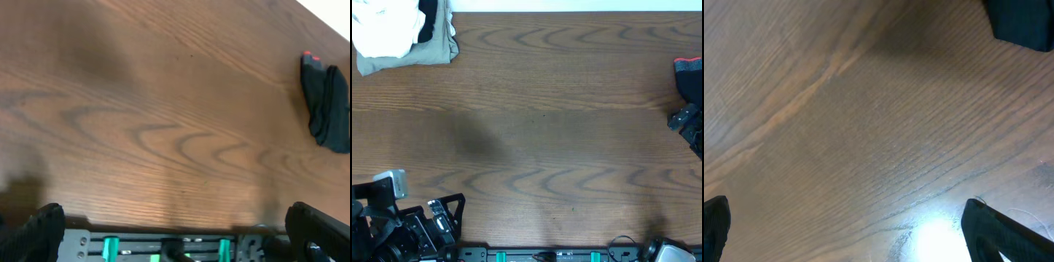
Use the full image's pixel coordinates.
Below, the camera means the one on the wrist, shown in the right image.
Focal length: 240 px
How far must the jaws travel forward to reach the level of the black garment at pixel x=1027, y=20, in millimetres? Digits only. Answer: 133
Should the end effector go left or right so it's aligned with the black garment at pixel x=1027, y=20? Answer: right
